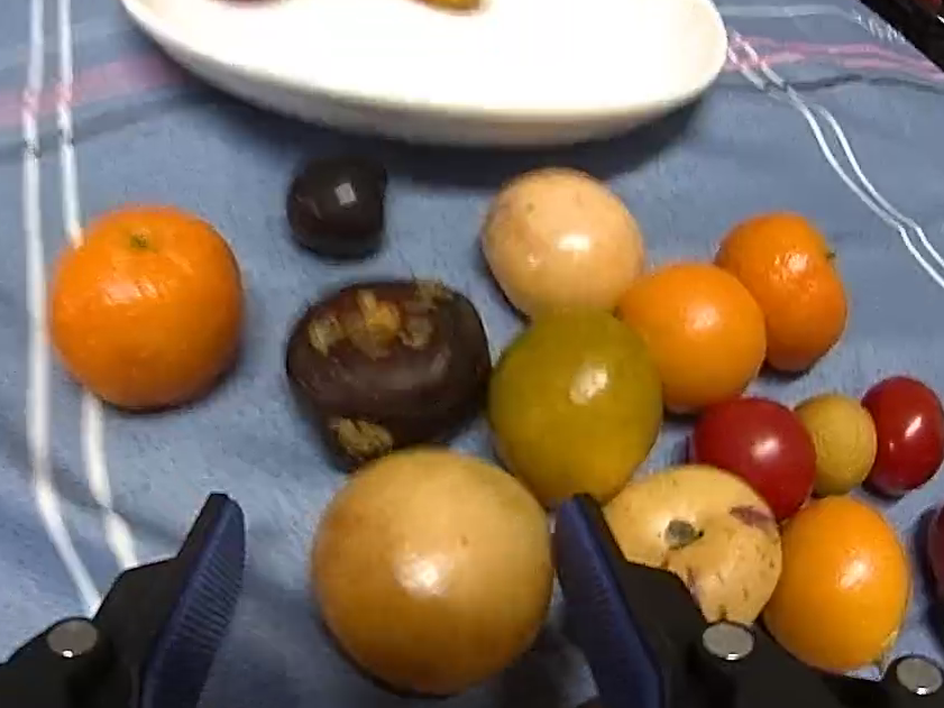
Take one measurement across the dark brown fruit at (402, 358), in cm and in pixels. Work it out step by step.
Physical size ≈ 4.3 cm
Opposite edges: (295, 393), (484, 333)
Size in the image = sqrt((484 - 295)^2 + (393 - 333)^2) = 198 px
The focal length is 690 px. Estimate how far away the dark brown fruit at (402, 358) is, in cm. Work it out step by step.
Distance from the camera = focal length * physical size / size in the image = 690 * 4.3 / 198 = 15.0 cm
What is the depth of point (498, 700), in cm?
12.1
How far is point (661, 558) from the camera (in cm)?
11.6
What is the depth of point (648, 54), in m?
0.270
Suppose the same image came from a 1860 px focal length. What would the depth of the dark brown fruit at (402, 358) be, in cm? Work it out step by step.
Distance from the camera = focal length * physical size / size in the image = 1860 * 4.3 / 198 = 40.4 cm
